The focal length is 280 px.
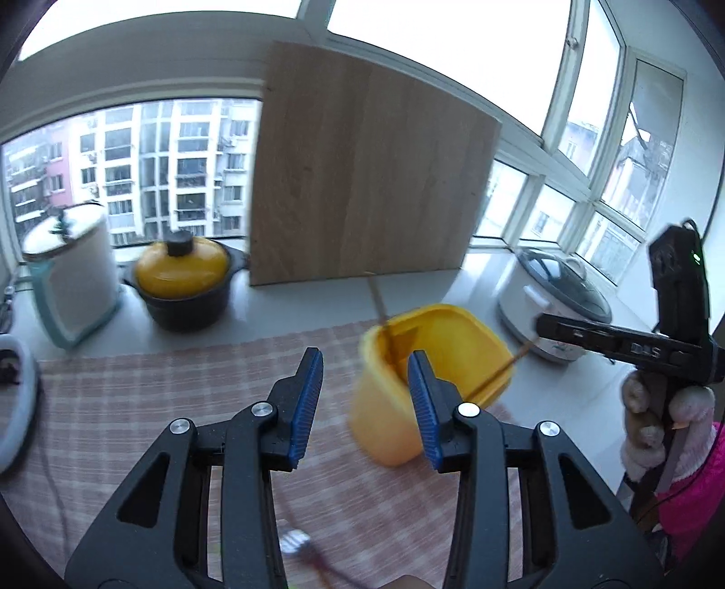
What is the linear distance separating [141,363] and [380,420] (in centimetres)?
31.4

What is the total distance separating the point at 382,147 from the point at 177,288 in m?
0.401

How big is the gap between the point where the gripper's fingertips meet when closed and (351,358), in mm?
270

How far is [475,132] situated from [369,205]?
31.9 centimetres

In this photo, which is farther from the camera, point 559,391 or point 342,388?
point 559,391

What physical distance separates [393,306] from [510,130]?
0.596 metres

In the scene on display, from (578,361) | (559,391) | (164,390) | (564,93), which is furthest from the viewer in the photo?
(564,93)

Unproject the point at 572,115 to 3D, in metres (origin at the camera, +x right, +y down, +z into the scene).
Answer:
(0.896, -0.732, 0.764)

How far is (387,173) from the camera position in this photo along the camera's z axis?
1.598 feet

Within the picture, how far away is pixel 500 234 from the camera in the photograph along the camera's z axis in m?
1.016

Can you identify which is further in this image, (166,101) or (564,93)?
(564,93)

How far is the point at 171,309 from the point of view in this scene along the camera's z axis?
11.72 inches

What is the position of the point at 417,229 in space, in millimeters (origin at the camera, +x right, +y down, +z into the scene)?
(118, -124, 593)

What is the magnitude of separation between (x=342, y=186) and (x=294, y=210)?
92mm

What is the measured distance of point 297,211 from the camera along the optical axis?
17.46 inches

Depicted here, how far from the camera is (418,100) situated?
17.06 inches

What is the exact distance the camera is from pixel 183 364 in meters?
0.299

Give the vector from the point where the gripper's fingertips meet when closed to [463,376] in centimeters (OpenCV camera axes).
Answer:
(11.8, 7.2, 17.3)

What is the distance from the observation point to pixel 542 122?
0.751m

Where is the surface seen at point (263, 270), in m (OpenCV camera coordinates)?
(-0.174, -0.028, 0.466)

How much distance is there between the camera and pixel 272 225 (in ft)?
1.426

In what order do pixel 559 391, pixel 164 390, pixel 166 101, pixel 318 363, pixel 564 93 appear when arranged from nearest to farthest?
1. pixel 318 363
2. pixel 164 390
3. pixel 166 101
4. pixel 559 391
5. pixel 564 93

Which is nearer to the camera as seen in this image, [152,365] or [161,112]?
[152,365]

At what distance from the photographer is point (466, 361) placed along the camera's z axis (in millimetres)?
299

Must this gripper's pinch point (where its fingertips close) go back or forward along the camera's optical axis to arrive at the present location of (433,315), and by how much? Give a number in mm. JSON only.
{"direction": "forward", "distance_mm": 168}

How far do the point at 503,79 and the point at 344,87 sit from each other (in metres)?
0.587

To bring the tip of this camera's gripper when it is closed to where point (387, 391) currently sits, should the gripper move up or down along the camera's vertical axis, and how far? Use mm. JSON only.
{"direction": "down", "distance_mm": 43}
